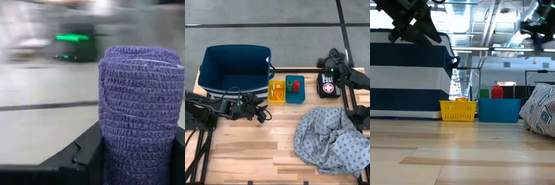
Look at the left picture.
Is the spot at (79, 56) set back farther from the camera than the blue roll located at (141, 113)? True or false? True.
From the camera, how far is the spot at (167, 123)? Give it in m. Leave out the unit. 0.08
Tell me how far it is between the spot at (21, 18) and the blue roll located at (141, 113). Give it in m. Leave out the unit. 3.71
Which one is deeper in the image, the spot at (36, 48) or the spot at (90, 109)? spot at (36, 48)
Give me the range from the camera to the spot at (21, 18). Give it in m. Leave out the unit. 3.37
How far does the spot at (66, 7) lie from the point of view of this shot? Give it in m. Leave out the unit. 2.79
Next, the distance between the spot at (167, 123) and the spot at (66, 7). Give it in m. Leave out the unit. 3.00
